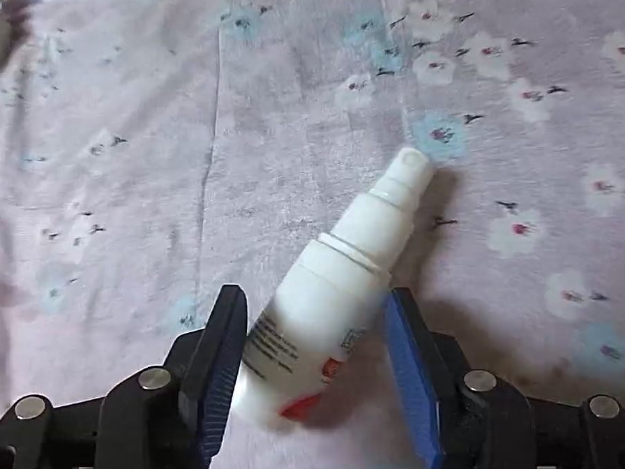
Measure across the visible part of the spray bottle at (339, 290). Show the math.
Real size ≈ 2.8 cm
Endpoints: (296, 260), (377, 318)
Apparent size = √((377 - 296)² + (318 - 260)²) = 100 px
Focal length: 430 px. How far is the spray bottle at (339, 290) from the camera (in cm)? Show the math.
Distance = focal length × real size / apparent size = 430 × 2.8 / 100 = 12.0 cm
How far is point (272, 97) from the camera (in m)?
0.19
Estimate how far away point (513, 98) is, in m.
0.15
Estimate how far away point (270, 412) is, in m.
0.10
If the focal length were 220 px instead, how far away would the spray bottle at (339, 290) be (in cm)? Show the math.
Distance = focal length × real size / apparent size = 220 × 2.8 / 100 = 6.2 cm
